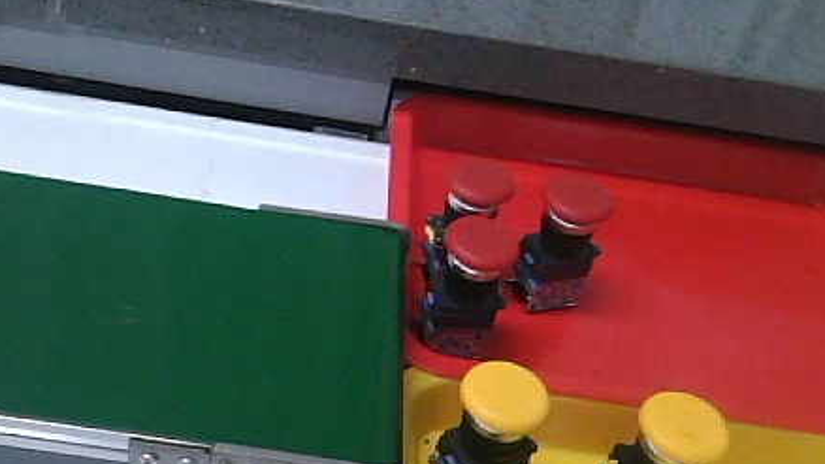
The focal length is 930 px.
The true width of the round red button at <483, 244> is 1.5 inches.
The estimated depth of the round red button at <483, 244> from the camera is 18.1 inches.
